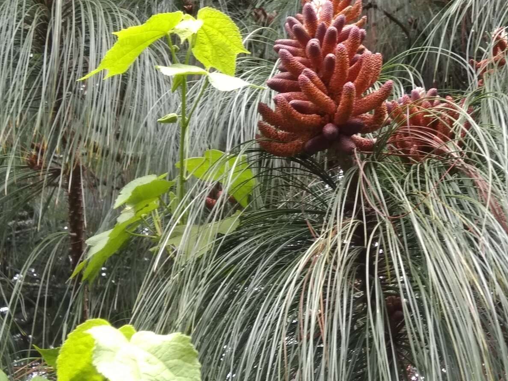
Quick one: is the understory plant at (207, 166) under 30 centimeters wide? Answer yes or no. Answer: yes
